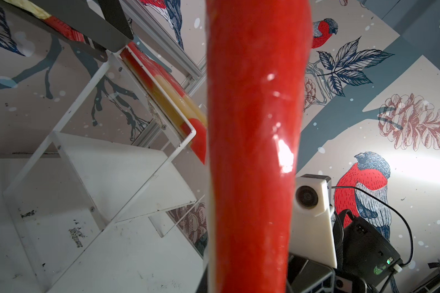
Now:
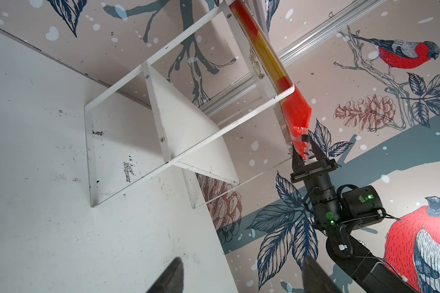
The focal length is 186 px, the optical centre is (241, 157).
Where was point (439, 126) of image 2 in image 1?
[351, 93]
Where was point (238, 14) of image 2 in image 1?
[130, 63]
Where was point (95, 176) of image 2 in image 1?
[39, 260]
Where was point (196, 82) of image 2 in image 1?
[127, 113]
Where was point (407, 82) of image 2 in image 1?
[319, 60]
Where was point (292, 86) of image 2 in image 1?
[193, 130]
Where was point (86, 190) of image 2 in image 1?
[33, 280]
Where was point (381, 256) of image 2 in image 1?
[333, 215]
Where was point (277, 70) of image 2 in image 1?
[178, 116]
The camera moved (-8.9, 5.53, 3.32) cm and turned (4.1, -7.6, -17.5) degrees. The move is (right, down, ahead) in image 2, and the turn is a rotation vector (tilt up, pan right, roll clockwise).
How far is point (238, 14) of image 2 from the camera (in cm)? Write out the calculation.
In image 1: (130, 63)
Lens distortion: small, but non-square pixels can throw off triangulation
Estimated depth: about 30.3 cm
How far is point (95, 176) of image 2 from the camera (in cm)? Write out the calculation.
In image 1: (39, 260)
Lens distortion: small, but non-square pixels can throw off triangulation
Estimated depth: about 33.5 cm
